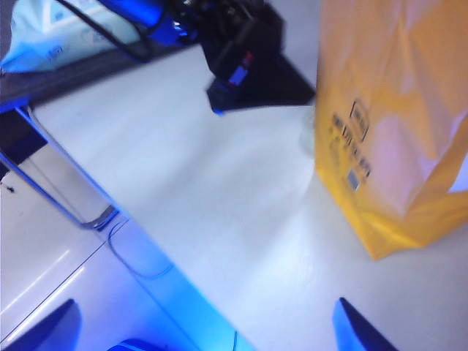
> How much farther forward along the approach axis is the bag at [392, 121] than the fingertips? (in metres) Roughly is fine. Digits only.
0.08
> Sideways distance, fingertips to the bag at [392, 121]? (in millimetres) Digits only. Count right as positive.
+78
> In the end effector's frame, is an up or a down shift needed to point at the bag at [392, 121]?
up
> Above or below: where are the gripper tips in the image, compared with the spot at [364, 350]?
above
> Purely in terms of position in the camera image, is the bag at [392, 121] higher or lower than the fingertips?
higher
